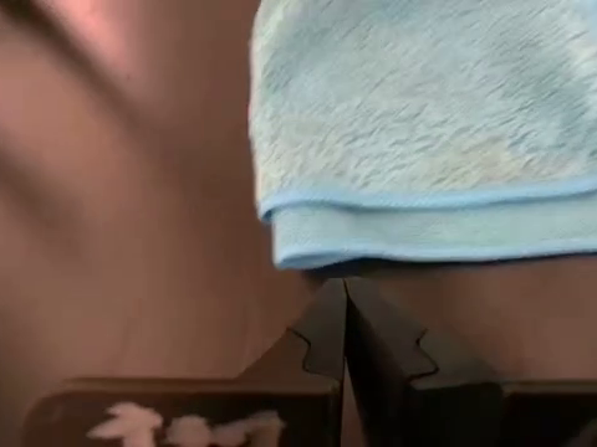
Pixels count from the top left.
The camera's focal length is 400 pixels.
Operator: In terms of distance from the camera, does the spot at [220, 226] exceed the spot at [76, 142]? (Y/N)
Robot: N
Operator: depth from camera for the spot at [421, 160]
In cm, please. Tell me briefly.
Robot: Depth: 15.6 cm.
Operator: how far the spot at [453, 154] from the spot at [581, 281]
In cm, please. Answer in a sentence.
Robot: The distance is about 6.1 cm.
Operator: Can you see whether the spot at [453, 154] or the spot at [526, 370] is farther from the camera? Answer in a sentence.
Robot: The farther one is the spot at [453, 154].
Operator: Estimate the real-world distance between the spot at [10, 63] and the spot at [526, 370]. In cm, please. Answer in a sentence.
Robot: I'd say 42.8 cm.
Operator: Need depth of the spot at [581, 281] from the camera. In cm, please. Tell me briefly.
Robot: 13.0 cm.
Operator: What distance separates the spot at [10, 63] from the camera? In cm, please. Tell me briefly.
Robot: Maybe 34.4 cm.
